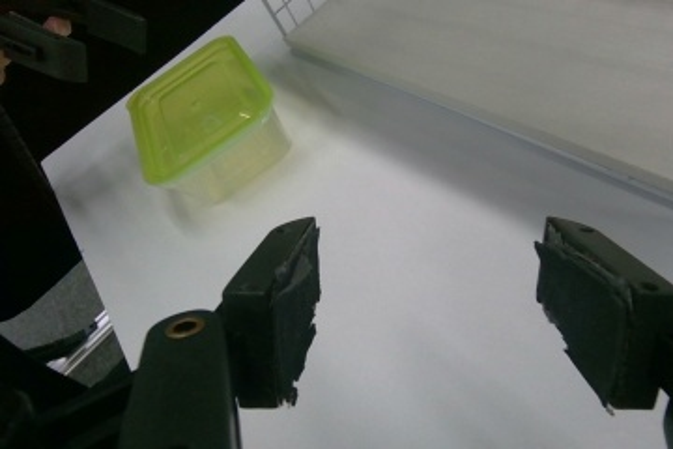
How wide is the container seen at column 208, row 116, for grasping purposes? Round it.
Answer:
11 centimeters.
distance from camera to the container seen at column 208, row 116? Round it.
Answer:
31 centimeters.
